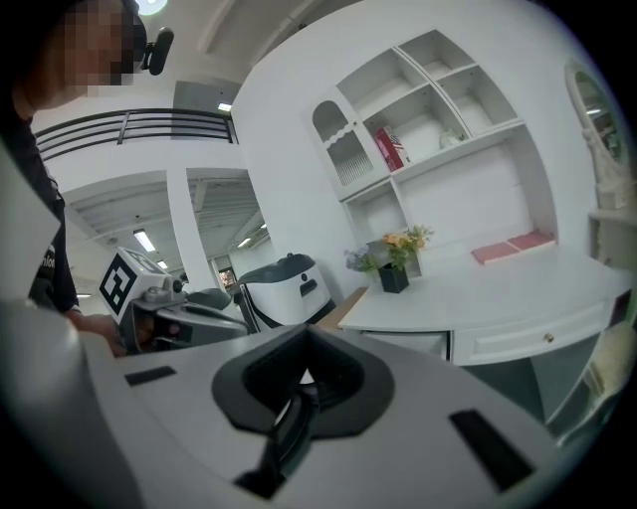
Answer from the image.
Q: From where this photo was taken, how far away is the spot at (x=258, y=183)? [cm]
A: 166.8
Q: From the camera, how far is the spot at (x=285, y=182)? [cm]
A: 136.8
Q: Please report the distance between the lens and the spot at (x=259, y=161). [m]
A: 1.545
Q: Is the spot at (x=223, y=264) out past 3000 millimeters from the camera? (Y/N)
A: Y
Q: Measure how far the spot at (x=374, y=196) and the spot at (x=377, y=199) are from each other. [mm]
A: 34
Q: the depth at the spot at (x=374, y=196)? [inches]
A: 34.2
